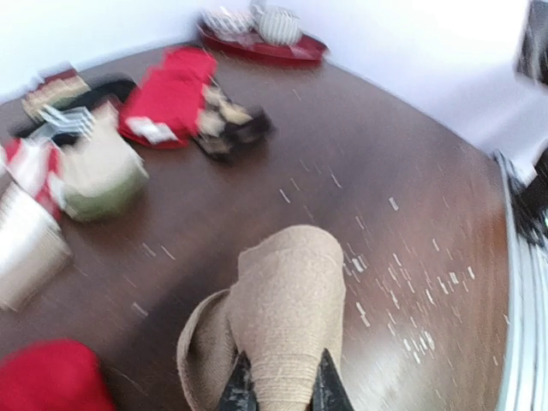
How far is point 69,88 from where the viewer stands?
0.978 feet

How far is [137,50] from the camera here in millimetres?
450

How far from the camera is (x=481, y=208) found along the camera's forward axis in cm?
35.2

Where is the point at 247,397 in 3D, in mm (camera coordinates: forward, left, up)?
(65, 9, -49)

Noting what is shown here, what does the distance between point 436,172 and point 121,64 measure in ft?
1.768

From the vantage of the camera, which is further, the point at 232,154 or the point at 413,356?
the point at 232,154

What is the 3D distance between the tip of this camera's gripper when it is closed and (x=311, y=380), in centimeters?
2.9

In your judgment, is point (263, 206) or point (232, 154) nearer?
point (263, 206)

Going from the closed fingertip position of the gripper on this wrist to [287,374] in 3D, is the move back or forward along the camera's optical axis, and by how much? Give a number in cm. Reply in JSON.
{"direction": "back", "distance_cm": 2.6}

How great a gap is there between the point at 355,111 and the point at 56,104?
0.445 meters

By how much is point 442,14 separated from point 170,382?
73.5 centimetres

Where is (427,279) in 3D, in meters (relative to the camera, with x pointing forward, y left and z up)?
(0.242, -0.137, -0.061)

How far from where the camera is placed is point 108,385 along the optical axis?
0.130 meters

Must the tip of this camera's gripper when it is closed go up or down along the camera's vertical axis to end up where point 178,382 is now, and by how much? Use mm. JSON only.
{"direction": "down", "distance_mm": 49}

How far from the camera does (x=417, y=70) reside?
55.4cm

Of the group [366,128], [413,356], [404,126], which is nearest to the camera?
[413,356]

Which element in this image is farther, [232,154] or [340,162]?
[340,162]

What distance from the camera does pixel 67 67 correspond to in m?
0.350

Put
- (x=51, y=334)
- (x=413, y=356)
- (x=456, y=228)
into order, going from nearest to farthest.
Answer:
(x=51, y=334), (x=413, y=356), (x=456, y=228)

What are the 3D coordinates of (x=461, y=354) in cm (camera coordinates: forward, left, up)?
(19.4, -15.4, -12.1)

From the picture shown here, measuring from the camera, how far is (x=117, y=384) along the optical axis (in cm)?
13.3

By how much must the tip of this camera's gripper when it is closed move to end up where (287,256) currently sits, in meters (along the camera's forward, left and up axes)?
(0.006, -0.001, 0.038)

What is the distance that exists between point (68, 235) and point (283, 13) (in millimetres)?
597

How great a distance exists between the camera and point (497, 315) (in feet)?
0.756

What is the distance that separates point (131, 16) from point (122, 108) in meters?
0.292

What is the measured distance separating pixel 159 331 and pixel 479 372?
26.1cm

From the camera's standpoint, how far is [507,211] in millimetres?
373
